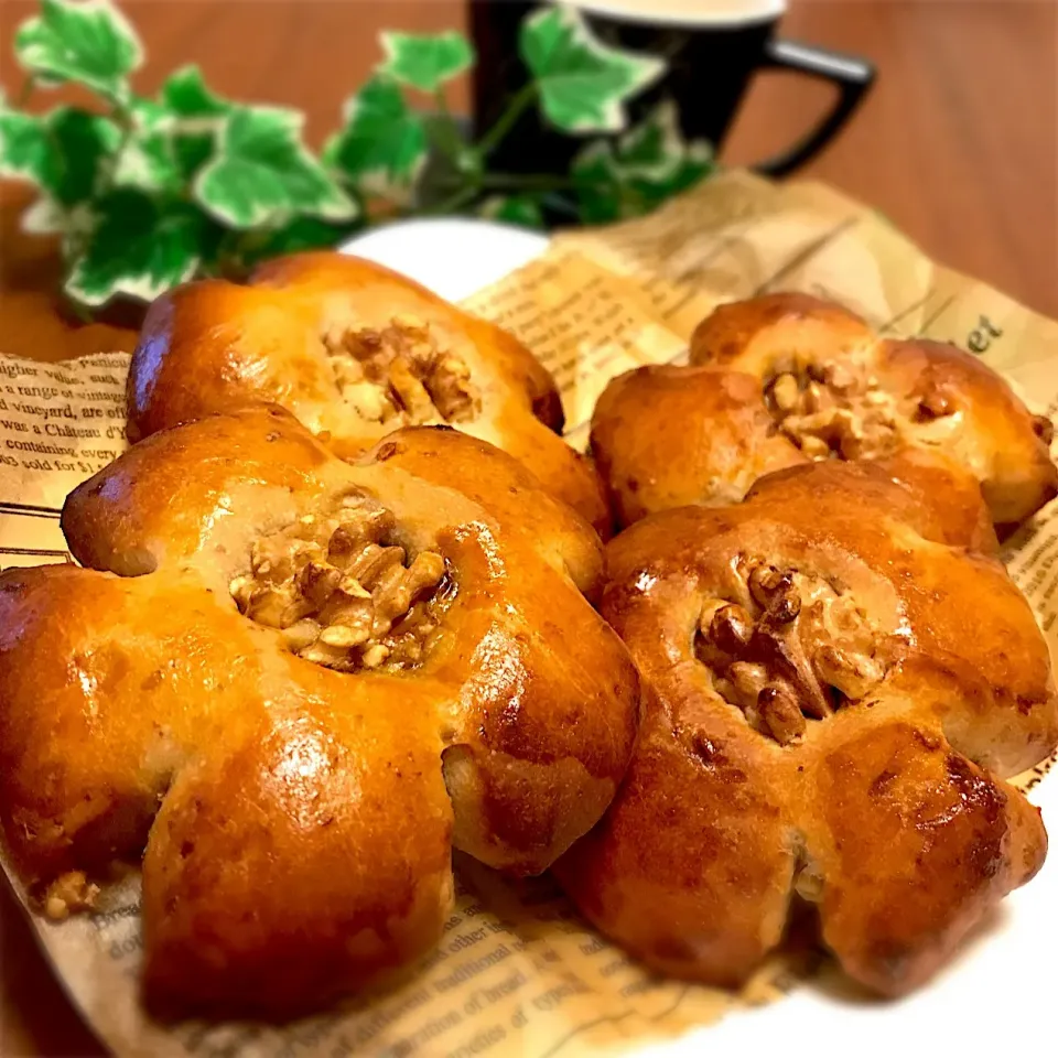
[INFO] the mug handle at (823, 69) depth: 51.7 centimetres.
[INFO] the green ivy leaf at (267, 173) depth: 47.1 centimetres.
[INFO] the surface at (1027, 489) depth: 38.4 centimetres.
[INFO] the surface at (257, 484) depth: 32.7 centimetres.
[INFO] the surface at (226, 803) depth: 30.2 centimetres.
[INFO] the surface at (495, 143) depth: 52.4 centimetres.
